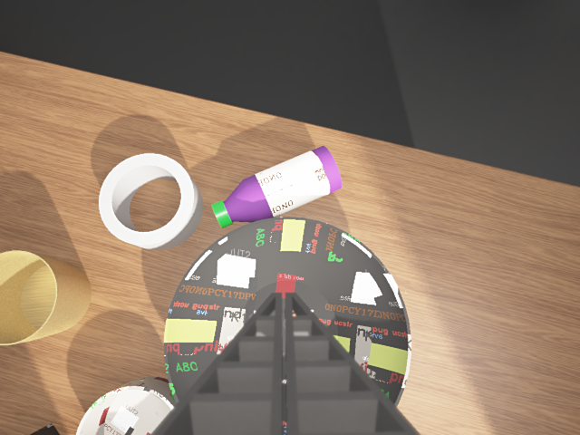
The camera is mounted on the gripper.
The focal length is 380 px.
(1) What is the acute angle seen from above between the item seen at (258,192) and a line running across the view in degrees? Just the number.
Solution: 24
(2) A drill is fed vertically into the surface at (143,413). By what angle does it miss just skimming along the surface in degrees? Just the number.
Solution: 90
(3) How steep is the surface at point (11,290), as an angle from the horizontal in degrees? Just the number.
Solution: 85
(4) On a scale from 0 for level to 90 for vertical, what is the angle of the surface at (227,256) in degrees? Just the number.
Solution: 50
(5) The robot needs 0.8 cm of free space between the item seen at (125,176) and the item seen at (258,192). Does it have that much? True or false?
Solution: true
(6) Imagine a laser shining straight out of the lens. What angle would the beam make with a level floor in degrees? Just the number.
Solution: 78
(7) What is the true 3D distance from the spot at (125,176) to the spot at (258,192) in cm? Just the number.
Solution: 15.3
